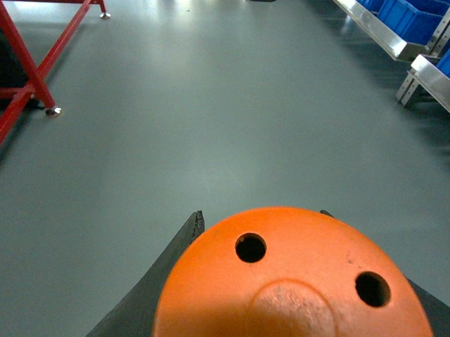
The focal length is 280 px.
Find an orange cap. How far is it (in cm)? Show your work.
Position in the image: (292, 280)
Edge pixels: (171, 272), (400, 272)
Span in the image = 400 - 171 = 229 px
Actual span ≈ 5.7 cm
Depth = focal length · actual span / span in the image = 280 · 5.7 / 229 = 7.0 cm
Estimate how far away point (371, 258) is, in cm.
6.8
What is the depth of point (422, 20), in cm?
157.7
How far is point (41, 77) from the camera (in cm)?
156.6
